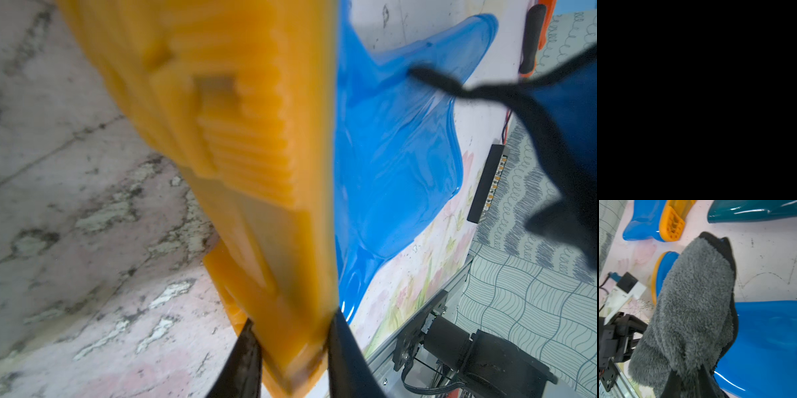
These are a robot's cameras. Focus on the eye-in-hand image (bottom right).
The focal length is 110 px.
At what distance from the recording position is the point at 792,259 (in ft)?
0.715

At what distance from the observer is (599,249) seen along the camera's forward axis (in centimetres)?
48.2

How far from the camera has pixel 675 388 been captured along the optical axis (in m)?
0.060

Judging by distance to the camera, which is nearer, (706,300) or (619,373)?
(706,300)

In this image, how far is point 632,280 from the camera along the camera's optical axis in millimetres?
193

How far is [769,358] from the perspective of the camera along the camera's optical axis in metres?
0.207

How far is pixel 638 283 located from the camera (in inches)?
7.70

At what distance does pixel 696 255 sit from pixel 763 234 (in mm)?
226

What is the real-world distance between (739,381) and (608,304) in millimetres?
273

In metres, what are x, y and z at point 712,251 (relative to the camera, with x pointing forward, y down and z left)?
(0.085, -0.033, -0.010)

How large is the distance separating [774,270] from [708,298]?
20.2cm

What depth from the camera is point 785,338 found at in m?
0.203

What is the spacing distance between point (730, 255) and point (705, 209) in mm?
294

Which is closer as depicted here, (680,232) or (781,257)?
(781,257)

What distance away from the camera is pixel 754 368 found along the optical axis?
213 millimetres

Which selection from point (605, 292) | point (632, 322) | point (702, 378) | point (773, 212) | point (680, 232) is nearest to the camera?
point (702, 378)

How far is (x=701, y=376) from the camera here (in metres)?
0.069

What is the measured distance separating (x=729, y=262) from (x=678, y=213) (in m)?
0.298

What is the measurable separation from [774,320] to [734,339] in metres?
0.150

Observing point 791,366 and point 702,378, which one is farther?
point 791,366

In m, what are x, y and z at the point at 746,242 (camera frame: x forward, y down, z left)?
(0.252, -0.115, -0.102)

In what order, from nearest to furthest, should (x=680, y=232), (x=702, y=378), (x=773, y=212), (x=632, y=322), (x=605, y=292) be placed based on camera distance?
(x=702, y=378) < (x=632, y=322) < (x=773, y=212) < (x=680, y=232) < (x=605, y=292)

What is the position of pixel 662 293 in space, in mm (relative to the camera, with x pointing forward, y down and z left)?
(85, -4, 28)
